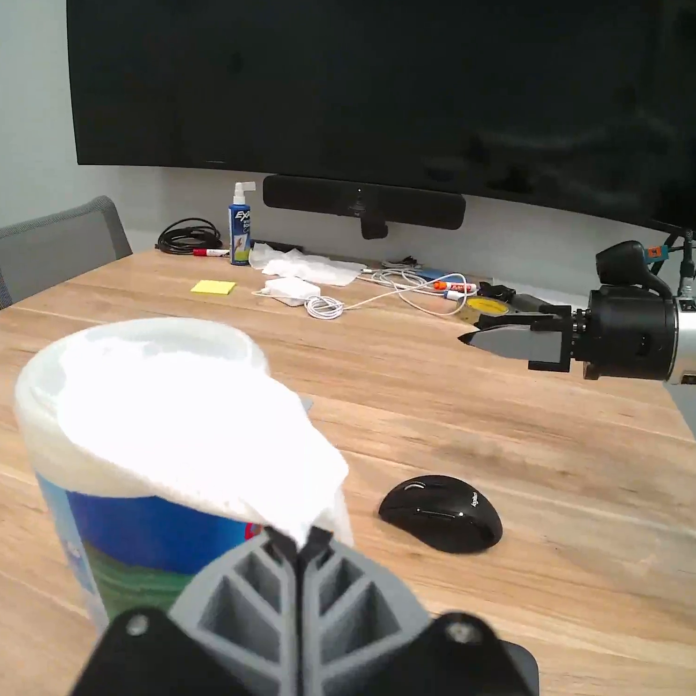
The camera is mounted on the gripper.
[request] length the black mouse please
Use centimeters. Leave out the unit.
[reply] 9.7
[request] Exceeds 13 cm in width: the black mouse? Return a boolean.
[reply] false
